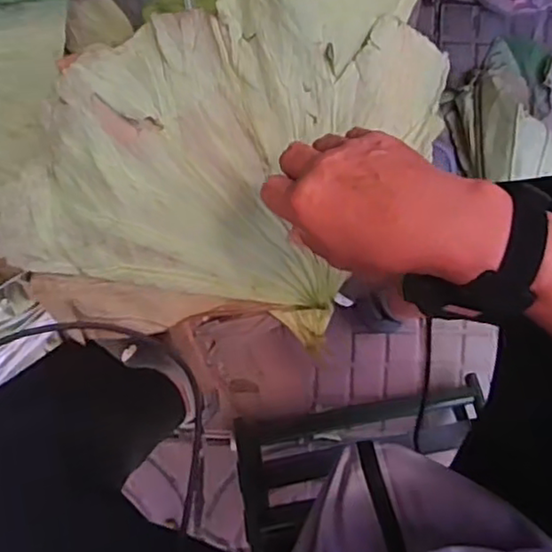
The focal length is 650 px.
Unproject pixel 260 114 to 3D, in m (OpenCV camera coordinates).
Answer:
(-0.014, -0.148, 0.582)

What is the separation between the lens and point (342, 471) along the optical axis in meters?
0.54

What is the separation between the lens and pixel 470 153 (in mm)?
893

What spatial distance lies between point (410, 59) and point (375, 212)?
269mm

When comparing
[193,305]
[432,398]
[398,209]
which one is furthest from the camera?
[432,398]

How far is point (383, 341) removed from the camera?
94.5 centimetres

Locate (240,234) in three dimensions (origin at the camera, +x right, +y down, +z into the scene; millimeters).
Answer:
(-32, -39, 591)

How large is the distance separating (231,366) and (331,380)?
0.467 ft

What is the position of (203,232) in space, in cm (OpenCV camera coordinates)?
(-6.5, -4.0, 58.9)

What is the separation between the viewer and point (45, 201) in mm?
587

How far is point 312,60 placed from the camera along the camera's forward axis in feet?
1.90

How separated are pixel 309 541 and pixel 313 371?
0.43 meters

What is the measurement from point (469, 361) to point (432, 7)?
509 mm

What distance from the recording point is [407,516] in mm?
514

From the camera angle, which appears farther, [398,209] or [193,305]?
[193,305]

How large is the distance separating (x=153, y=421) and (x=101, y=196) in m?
0.26

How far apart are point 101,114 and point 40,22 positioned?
237mm

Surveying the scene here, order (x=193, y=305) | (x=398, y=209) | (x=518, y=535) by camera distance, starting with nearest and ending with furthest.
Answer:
(x=398, y=209)
(x=518, y=535)
(x=193, y=305)

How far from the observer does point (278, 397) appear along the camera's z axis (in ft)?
3.06

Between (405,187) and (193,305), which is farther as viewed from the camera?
(193,305)

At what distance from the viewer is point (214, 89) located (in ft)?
1.91

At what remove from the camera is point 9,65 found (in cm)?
72.5

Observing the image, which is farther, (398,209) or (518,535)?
(518,535)
